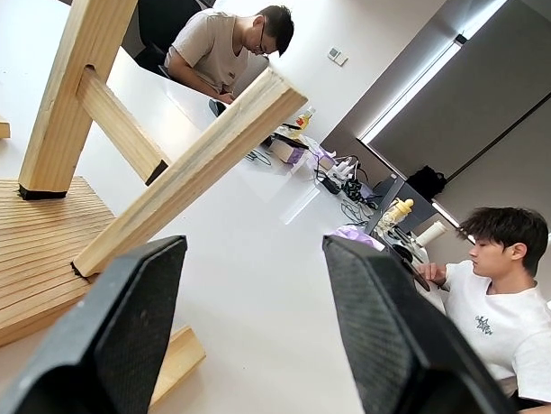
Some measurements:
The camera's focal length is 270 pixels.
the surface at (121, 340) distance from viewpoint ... 0.057 meters
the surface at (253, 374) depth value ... 0.273 meters
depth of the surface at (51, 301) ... 0.184 meters
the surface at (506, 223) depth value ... 0.934 meters
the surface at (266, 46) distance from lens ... 1.316 meters
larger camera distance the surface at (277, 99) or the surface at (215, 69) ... the surface at (215, 69)
